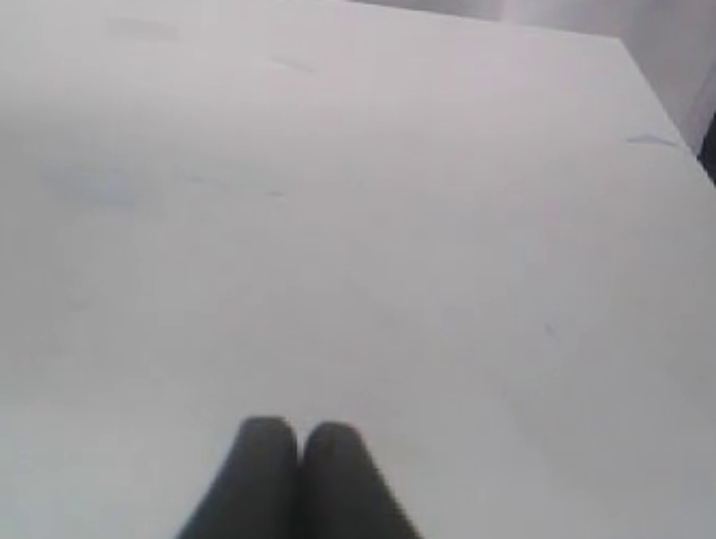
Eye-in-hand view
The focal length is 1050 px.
[request] is the camera less than 1 m away from pixel (522,86)
Write 1 for yes and 0 for no.
[reply] 1
[request] For pixel (514,187) and pixel (343,279), whose distance to the camera is larger?
[reply] pixel (514,187)
[request] Could you estimate how far pixel (323,501) is from the camera? (in metres) Roughly is fine.
[reply] 0.10
[request] Give the depth of pixel (411,170) relative to the camera. (in metres) Roughly is fine.
[reply] 0.55
[request] How far off is pixel (697,428) from whoever took this picture? (in metres) Roughly is fine.
[reply] 0.41
[request] How long would a straight line from pixel (411,170) to pixel (697,428) be? (in metres) Roughly is fine.
[reply] 0.20
[request] Please give distance of pixel (323,501) from pixel (343,279). (in metres) Roughly is fine.
[reply] 0.36
[request] Tell me the distance between the camera and pixel (353,377). (in metres) Roughly is fine.
[reply] 0.40
